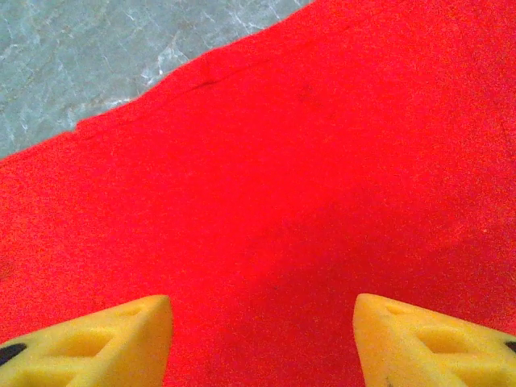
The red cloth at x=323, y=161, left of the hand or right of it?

I'd say right.

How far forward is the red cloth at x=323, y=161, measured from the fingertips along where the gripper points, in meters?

0.054 m along the approach axis.

